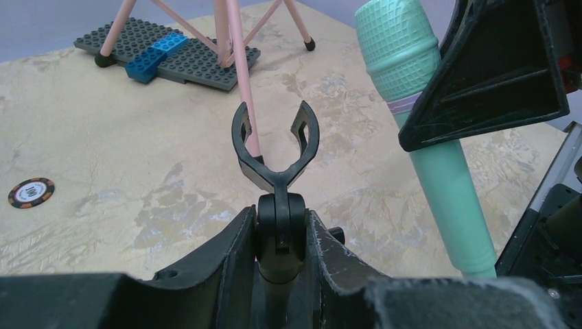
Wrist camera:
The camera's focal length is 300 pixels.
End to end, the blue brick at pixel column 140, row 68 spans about 6.9 cm.
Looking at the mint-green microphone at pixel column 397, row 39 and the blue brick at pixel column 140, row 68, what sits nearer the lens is the mint-green microphone.
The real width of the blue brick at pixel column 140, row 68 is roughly 3.9 cm.
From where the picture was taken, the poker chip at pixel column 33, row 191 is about 31.4 cm away.
